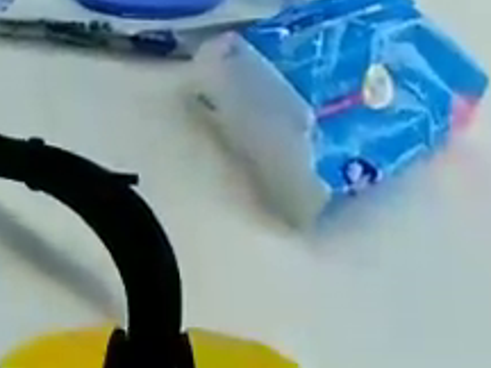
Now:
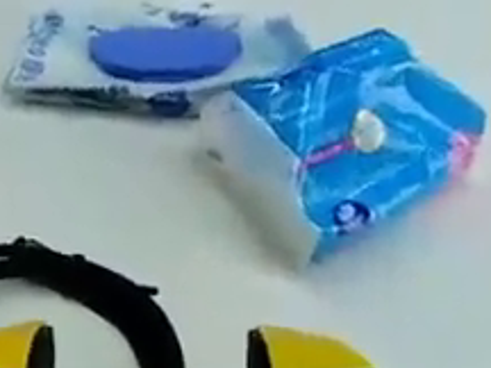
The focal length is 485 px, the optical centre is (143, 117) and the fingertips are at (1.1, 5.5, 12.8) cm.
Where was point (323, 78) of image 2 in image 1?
[337, 27]
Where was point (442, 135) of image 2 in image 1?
[444, 97]
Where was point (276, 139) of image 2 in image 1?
[289, 88]
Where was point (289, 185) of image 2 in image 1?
[302, 138]
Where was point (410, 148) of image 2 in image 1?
[415, 108]
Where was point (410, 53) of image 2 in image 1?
[415, 9]
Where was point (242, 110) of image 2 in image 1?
[248, 54]
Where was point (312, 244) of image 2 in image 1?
[321, 202]
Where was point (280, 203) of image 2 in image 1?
[289, 156]
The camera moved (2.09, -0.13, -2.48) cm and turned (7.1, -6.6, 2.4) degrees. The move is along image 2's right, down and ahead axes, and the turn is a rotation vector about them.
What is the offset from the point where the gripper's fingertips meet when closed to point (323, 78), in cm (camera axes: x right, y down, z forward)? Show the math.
Match in image 1: (337, 27)
Lens distortion: large, but it mostly cancels out here
Corrected for the turn = (337, 27) rotated by (-7.1, 6.6, -2.4) degrees = (398, 75)
Parallax in x = 398 - 323 = 75 px
Pixels from centre = 398 - 143 = 255 px
Depth = (focal length · move right - pixels from centre · move ahead) / parallax = (485 · 2.09 - 255 · (-2.48)) / 75 = (1013.65 - (-632.4)) / 75 = 1646.05 / 75 = 21.9 cm
Right of the camera ≈ 8.6 cm
Down from the camera ≈ -1.9 cm
From the fingertips = (right, down, depth) - fingertips = (8.6, -1.9, 21.9) - (1.1, 5.5, 12.8) = (7.5, -7.4, 9.1) cm
Between the fingers? no
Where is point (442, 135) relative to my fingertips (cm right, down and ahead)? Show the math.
Match in image 1: (444, 97)
Lens distortion: large, but it mostly cancels out here
Corrected for the turn = (444, 97) rotated by (-7.1, 6.6, -2.4) degrees = (528, 143)
Parallax in x = 528 - 442 = 86 px
Pixels from centre = 528 - 143 = 385 px
Depth = (focal length · move right - pixels from centre · move ahead) / parallax = (485 · 2.09 - 385 · (-2.48)) / 86 = (1013.65 - (-954.8)) / 86 = 1968.45 / 86 = 22.9 cm
Right of the camera ≈ 16.3 cm
Down from the camera ≈ 1.0 cm
From the fingertips = (right, down, depth) - fingertips = (16.3, 1.0, 22.9) - (1.1, 5.5, 12.8) = (15.2, -4.5, 10.1) cm
Between the fingers? no
